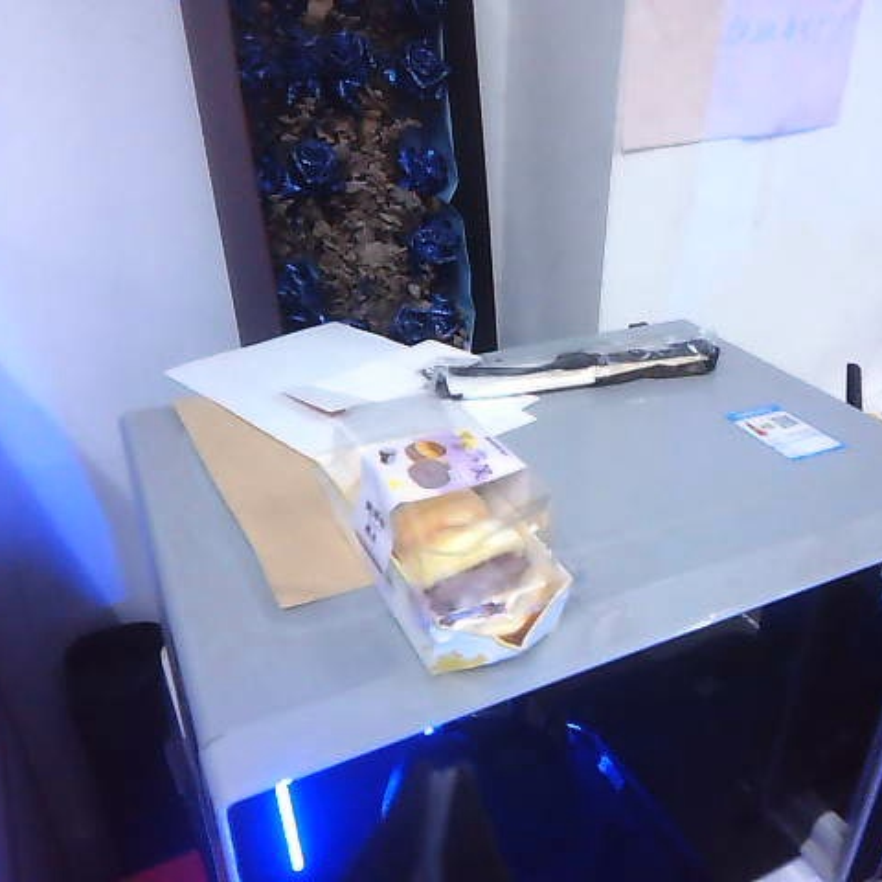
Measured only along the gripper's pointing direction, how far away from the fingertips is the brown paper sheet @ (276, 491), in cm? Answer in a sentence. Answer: Along the tool axis, the brown paper sheet @ (276, 491) sits beyond the tool tip by 31.2 cm.
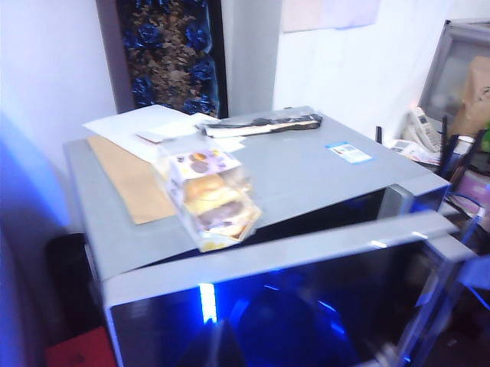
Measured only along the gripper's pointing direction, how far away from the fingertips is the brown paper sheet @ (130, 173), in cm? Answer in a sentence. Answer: Along the tool axis, the brown paper sheet @ (130, 173) sits beyond the tool tip by 31.9 cm.
